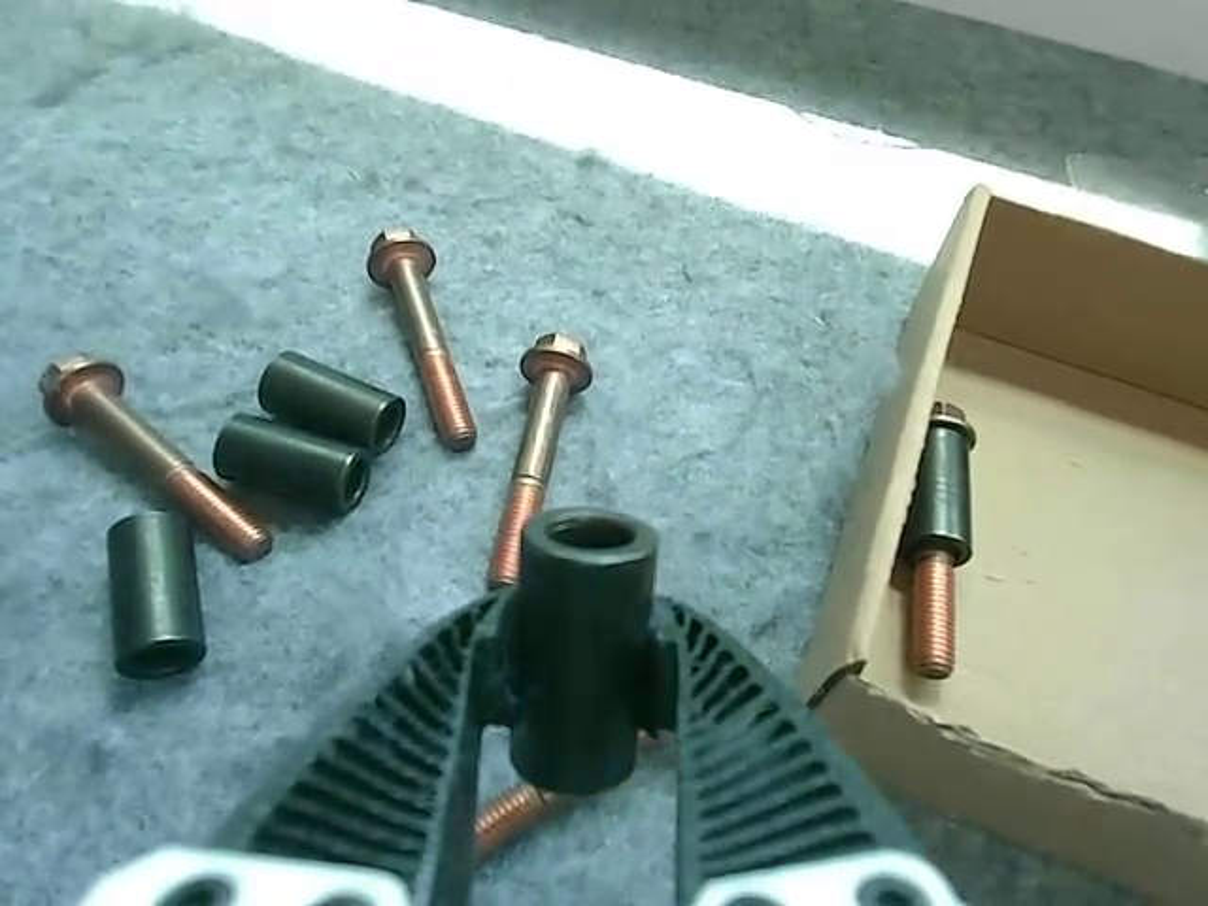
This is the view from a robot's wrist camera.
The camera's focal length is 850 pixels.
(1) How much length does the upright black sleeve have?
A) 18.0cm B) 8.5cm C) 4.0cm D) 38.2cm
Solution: C
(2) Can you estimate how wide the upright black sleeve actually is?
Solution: 2.2cm
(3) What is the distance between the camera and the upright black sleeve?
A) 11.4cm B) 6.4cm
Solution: A
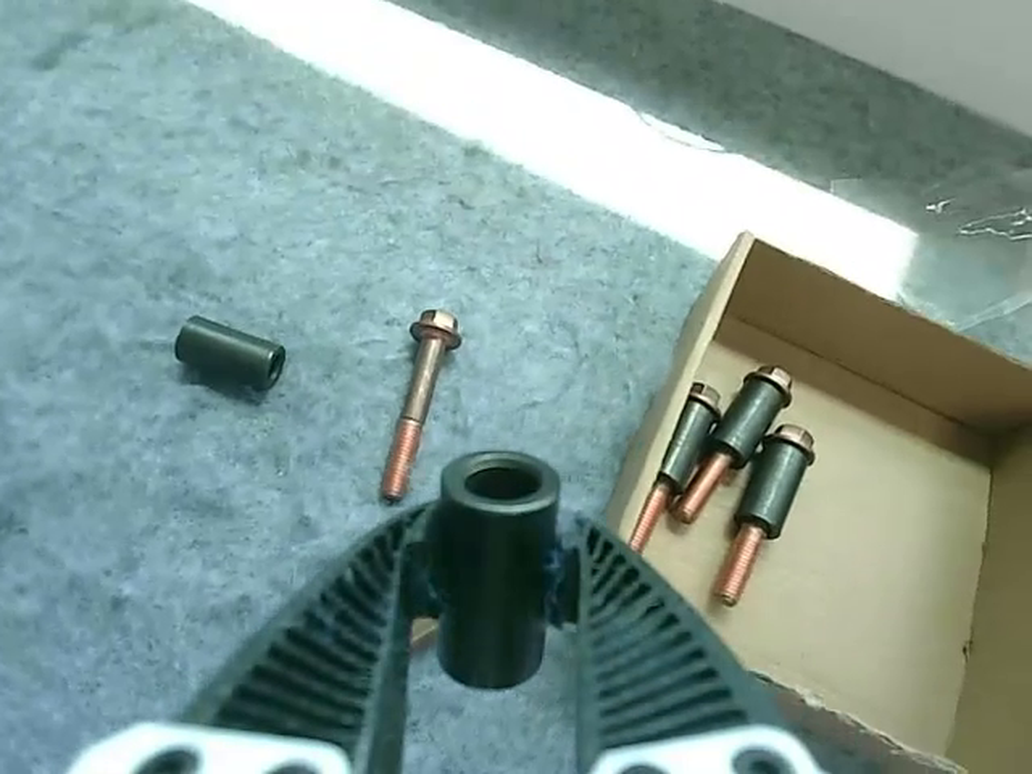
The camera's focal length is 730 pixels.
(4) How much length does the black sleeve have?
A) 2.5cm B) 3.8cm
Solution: B
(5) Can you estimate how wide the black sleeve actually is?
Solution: 2.0cm
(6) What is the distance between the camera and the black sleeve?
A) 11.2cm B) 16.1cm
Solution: A
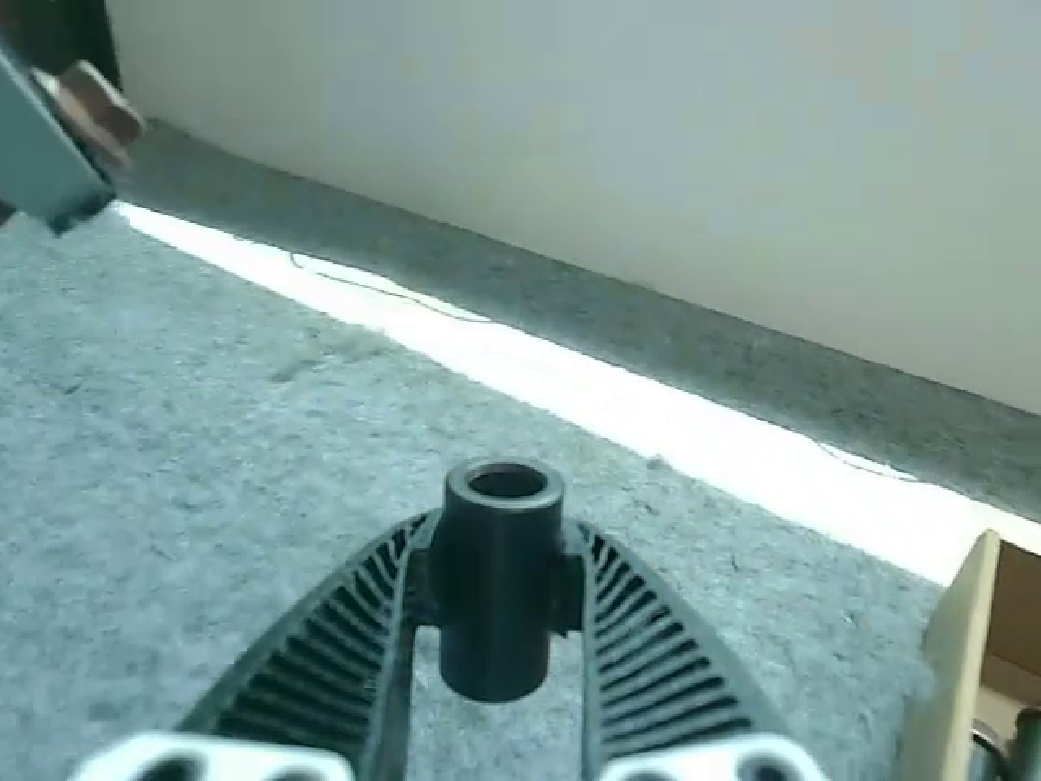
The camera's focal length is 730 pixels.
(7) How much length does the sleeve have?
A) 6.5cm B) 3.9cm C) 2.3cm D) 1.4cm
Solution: B
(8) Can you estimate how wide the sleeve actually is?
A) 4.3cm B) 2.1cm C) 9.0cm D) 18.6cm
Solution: B
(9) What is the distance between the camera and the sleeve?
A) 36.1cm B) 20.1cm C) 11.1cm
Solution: C
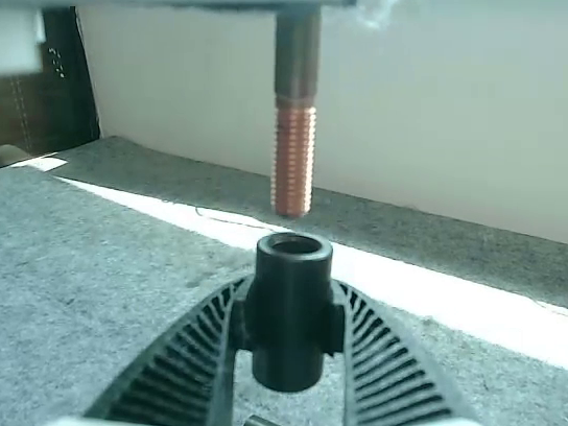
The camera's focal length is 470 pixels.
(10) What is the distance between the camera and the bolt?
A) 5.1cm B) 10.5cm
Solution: B
